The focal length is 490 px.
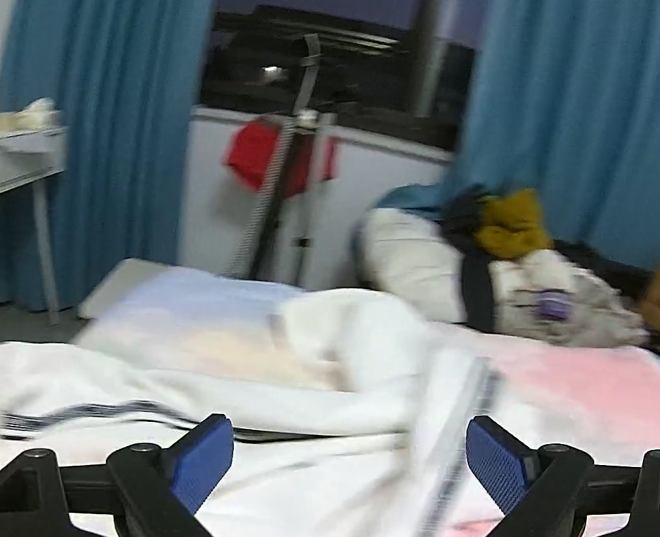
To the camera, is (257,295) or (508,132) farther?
(508,132)

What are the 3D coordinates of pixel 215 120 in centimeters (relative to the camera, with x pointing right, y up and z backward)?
(-43.7, 56.7, -177.5)

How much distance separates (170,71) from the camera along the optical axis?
165.6 centimetres

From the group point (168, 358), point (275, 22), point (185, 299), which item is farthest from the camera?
point (275, 22)

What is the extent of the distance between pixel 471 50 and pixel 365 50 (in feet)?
1.39

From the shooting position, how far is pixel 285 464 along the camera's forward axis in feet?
1.41

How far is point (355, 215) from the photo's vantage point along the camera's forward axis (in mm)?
1825

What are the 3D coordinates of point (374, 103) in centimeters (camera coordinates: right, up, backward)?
(17.6, 66.8, -189.0)

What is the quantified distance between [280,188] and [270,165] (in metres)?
0.12

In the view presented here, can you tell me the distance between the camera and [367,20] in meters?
1.79

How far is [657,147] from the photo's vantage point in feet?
5.28

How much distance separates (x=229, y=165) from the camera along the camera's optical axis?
5.252 feet

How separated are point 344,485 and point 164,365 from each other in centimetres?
27.6

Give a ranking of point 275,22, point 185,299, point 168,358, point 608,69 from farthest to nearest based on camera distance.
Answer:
point 275,22 → point 608,69 → point 185,299 → point 168,358

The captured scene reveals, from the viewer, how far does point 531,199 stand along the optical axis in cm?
153.2

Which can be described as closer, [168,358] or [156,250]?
[168,358]

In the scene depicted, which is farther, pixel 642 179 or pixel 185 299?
pixel 642 179

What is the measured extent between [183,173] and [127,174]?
0.744ft

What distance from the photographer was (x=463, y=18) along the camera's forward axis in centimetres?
172.5

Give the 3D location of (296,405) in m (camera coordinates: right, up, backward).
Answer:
(-0.035, -0.137, -0.479)

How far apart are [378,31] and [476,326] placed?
1.26 m

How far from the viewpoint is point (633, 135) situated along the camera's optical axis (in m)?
1.58

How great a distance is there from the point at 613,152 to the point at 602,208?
230mm
